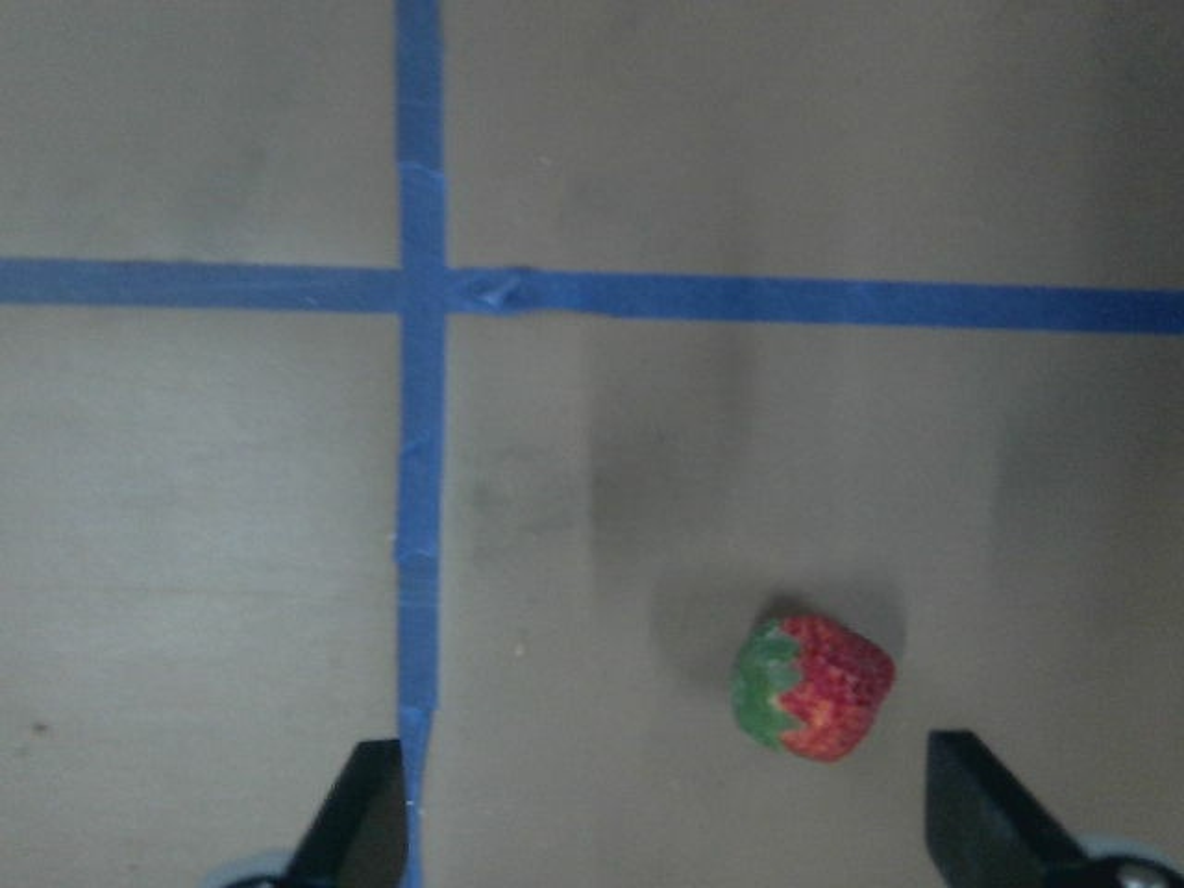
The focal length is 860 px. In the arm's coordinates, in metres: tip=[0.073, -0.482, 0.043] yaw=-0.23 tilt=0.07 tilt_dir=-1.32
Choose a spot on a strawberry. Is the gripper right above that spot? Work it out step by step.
Strawberry: pixel (811, 683)
Spot straight below the gripper: (640, 653)
Gap right in the image ~ 0.034 m
Gap up in the image ~ 0.003 m
Image right, in the arm's axes = (cos(yaw), sin(yaw)) = (cos(-0.23), sin(-0.23)) = (0.974, -0.228)
Image up, in the arm's axes = (-sin(yaw), cos(yaw)) = (0.228, 0.974)
Move = gap right * image right + gap up * image up = 0.034 * (0.974, -0.228) + 0.003 * (0.228, 0.974) = (0.034, -0.005) m
Goal = tip + move = (0.073, -0.482) + (0.034, -0.005) = (0.107, -0.487) m
Length of the move = sqrt(0.034**2 + (-0.005)**2) = 0.034 m
Lined up (within 0.02 m)? 0.034 >= 0.02, so no
